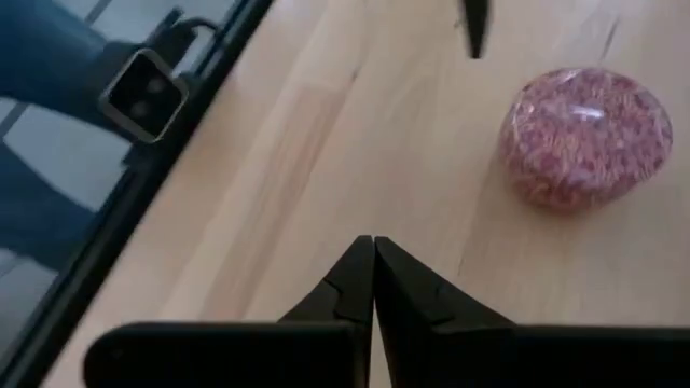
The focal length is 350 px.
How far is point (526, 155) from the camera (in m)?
0.159
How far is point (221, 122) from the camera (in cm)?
23.6
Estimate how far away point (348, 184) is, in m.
0.201
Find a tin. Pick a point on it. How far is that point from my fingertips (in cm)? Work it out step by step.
Where the fingertips would meet: at (377, 252), depth ≈ 10.9 cm
Tin: at (589, 135), depth ≈ 15.0 cm
Ahead = object depth - fingertip depth = 15.0 - 10.9 = 4.1 cm
Right of the fingertips ≈ 9.6 cm
Down from the fingertips ≈ -4.3 cm
Distance = √(ahead² + right² + down²) = √(4.1² + 9.6² + (-4.3)²) = 11.3 cm
